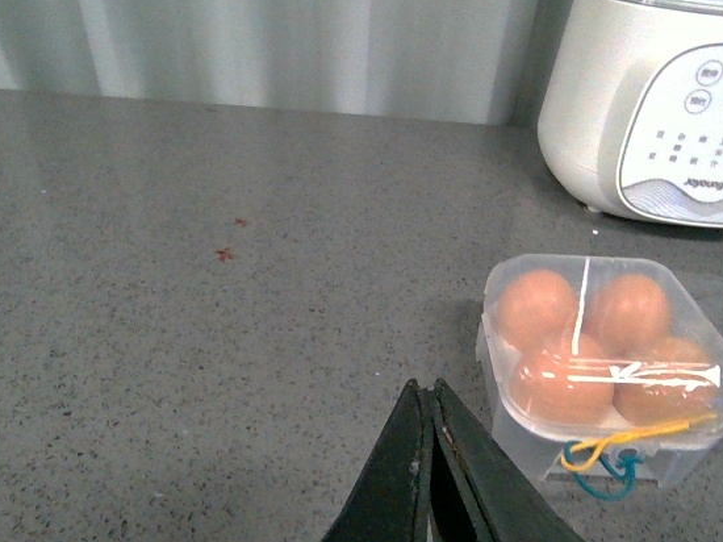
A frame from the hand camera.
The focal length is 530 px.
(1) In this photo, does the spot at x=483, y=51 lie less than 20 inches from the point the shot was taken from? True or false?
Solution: False.
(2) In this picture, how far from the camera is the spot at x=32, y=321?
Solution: About 12 inches.
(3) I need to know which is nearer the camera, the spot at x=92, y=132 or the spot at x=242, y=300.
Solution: The spot at x=242, y=300.
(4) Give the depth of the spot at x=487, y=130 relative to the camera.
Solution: About 26 inches.
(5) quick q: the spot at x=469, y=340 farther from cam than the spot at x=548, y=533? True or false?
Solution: True.
